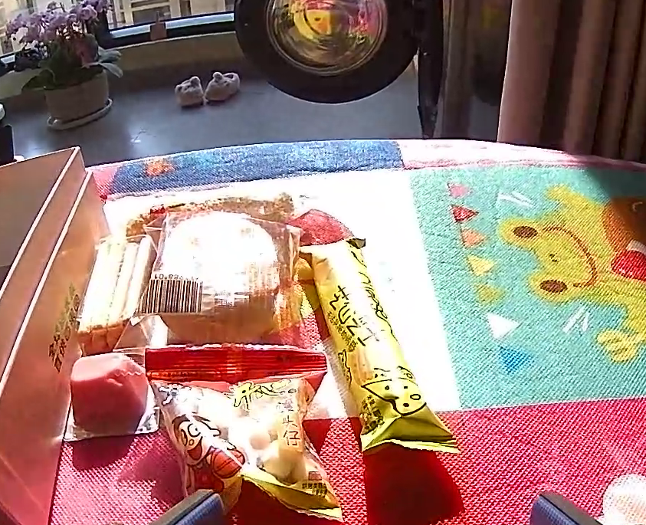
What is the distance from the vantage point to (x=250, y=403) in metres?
0.205

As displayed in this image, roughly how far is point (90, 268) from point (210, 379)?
11.1 centimetres

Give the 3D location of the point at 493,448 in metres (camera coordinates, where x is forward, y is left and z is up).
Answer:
(0.205, -0.065, -0.070)

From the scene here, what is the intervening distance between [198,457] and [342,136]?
162.5cm

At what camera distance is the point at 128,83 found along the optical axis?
7.537ft

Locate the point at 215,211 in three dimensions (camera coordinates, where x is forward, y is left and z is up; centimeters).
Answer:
(30.7, 5.8, 2.9)

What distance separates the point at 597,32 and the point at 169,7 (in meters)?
2.216

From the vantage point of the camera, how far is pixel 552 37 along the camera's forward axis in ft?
1.680

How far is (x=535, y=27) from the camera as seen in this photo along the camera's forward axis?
0.508m

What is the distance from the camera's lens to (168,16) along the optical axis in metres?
2.312

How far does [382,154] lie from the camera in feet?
1.288

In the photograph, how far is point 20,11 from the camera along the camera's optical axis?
209.0 centimetres

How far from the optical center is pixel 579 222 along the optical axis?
31.7 cm

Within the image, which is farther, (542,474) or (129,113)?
(129,113)

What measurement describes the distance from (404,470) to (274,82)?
148.7 centimetres

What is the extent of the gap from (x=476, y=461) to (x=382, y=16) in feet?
4.671

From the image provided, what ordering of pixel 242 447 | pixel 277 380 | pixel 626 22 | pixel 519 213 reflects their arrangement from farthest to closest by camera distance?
pixel 626 22
pixel 519 213
pixel 277 380
pixel 242 447

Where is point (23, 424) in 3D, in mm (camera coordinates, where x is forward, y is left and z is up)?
(188, 113, -55)

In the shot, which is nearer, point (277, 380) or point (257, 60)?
point (277, 380)

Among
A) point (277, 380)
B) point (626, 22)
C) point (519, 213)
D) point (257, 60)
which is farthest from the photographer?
point (257, 60)

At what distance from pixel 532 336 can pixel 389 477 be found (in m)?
0.101

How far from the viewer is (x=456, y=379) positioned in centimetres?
23.4

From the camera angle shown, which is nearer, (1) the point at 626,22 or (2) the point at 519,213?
(2) the point at 519,213
